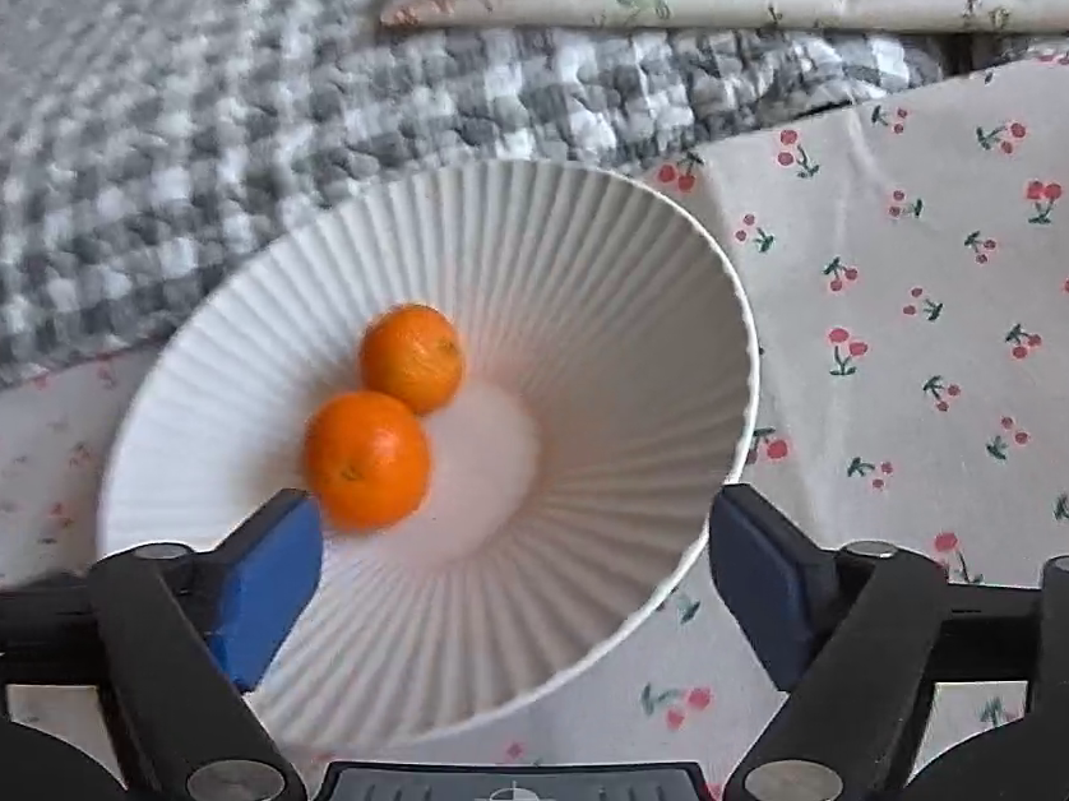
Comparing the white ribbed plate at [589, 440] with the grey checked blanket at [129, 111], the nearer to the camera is the white ribbed plate.
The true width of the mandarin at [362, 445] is 3.9 cm.
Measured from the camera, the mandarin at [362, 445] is 28.1 cm away.
